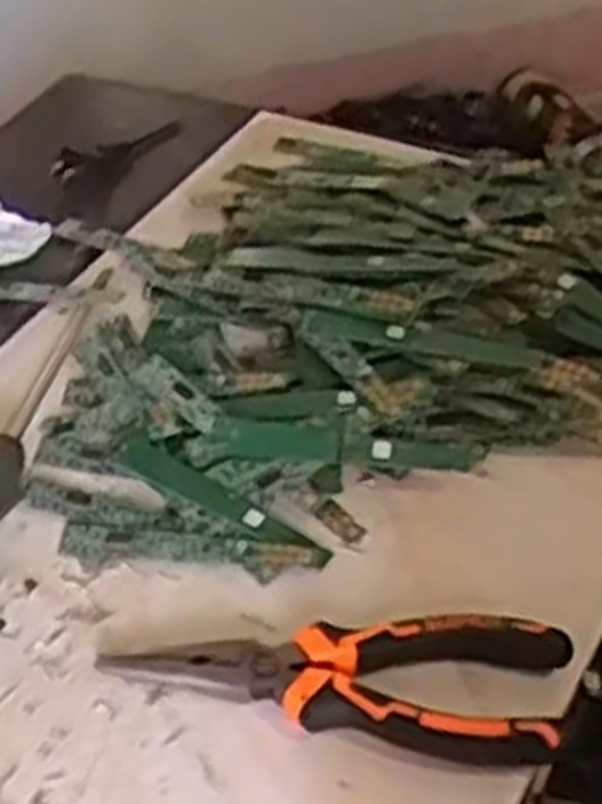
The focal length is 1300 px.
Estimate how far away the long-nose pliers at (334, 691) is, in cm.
45.5
